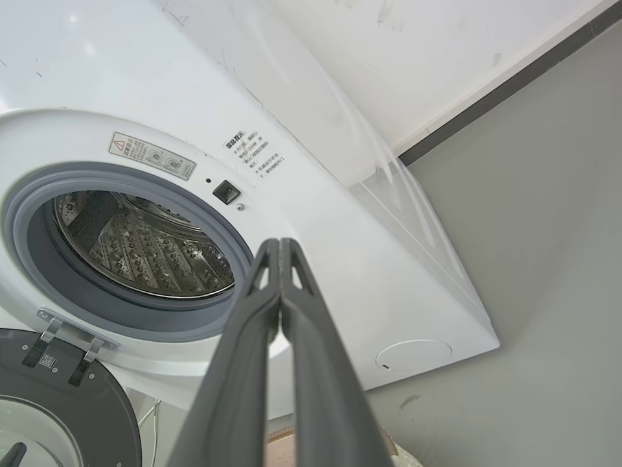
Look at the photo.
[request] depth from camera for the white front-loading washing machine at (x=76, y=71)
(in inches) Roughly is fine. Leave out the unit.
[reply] 9
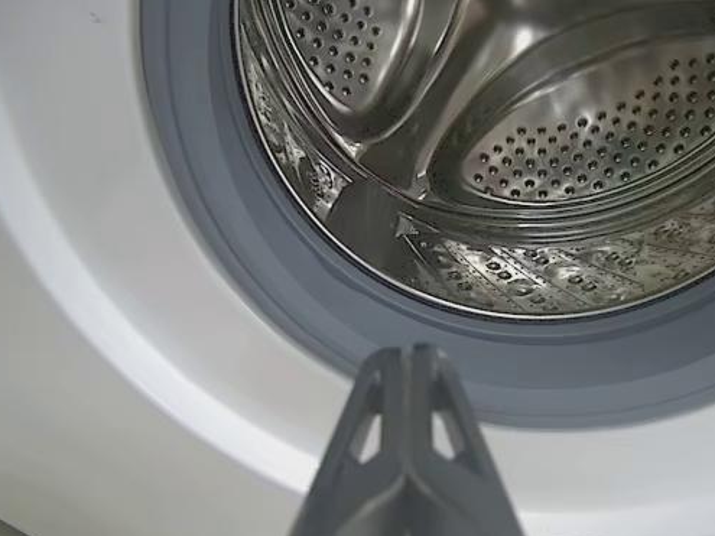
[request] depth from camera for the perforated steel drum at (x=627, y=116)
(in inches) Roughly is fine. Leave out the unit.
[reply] 26
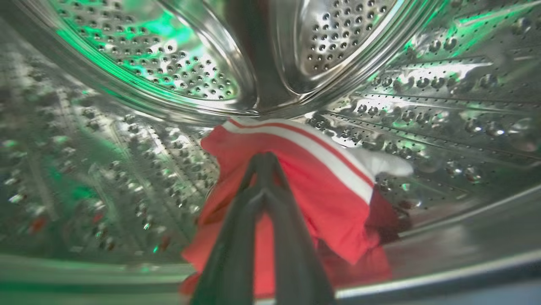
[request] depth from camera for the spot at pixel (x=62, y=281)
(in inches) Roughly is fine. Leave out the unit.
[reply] 5
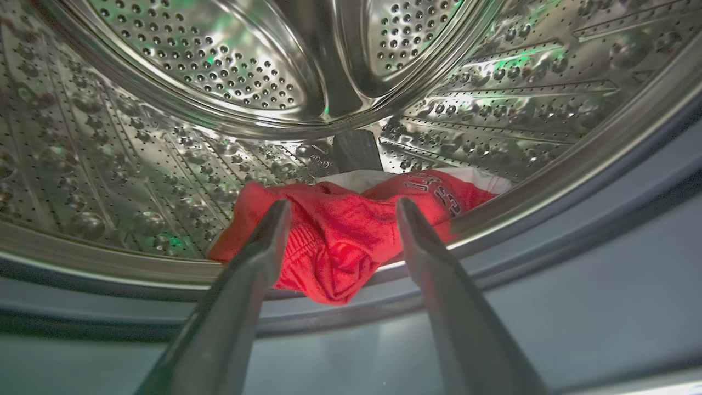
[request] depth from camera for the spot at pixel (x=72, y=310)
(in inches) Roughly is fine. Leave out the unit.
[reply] 5
